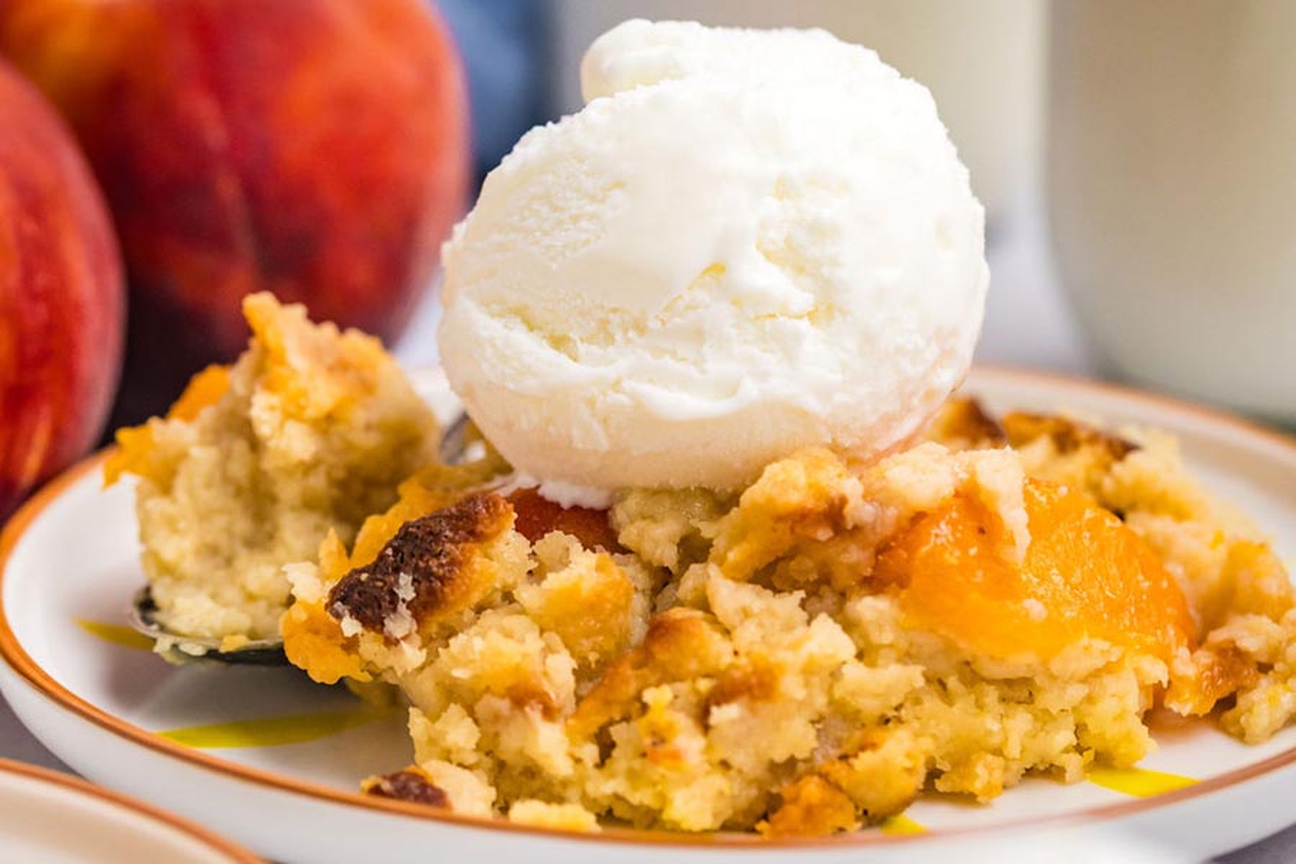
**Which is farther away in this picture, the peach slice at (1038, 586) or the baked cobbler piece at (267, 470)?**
baked cobbler piece

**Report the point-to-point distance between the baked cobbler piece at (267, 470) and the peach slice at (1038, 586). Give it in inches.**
3.9

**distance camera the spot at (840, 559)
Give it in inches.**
10.0

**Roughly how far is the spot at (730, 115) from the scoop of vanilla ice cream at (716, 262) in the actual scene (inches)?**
0.7

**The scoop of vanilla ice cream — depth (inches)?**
10.5

